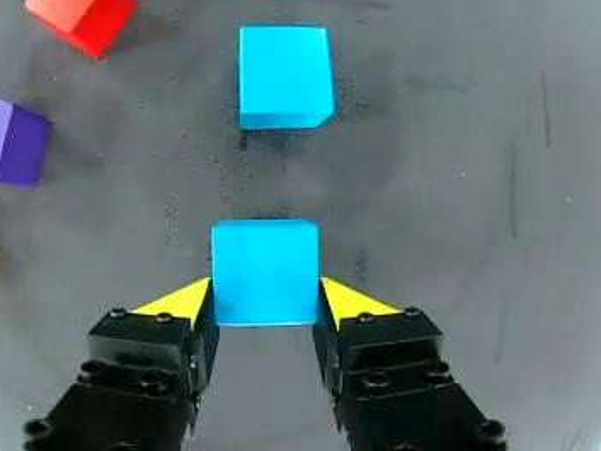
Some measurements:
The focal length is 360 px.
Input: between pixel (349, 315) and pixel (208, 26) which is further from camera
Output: Pixel (208, 26)
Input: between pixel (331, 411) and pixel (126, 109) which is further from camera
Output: Pixel (331, 411)
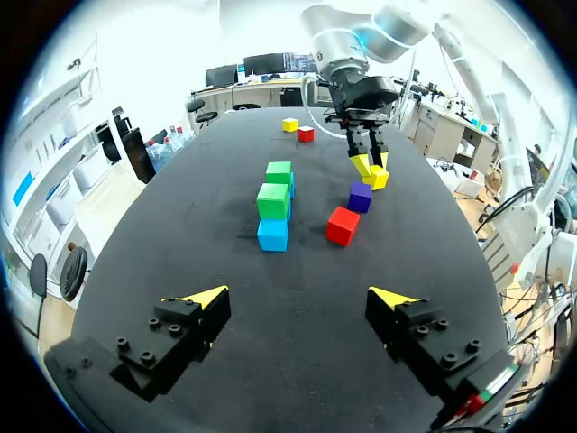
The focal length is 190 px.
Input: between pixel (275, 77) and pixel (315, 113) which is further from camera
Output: Pixel (275, 77)
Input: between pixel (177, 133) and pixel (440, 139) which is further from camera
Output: Pixel (177, 133)
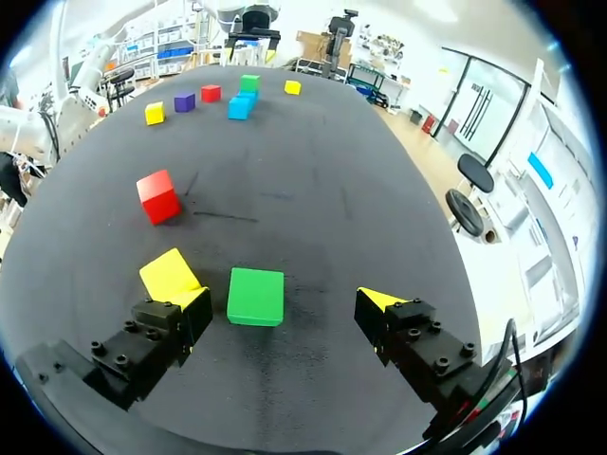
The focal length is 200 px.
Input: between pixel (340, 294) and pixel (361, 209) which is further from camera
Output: Pixel (361, 209)
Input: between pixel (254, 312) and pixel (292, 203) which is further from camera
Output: Pixel (292, 203)
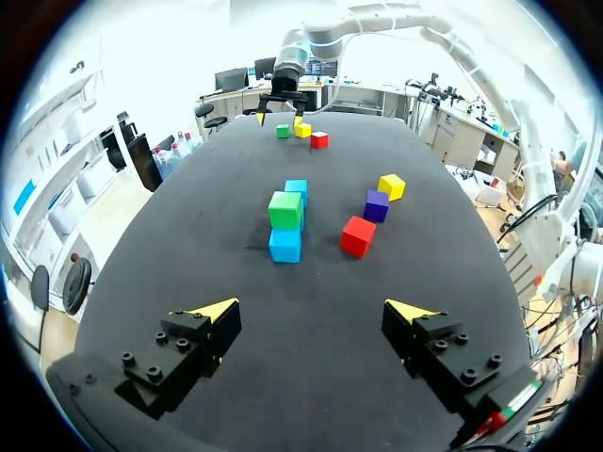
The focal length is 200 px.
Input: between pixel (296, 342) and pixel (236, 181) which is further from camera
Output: Pixel (236, 181)
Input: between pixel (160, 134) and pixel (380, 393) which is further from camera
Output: Pixel (160, 134)
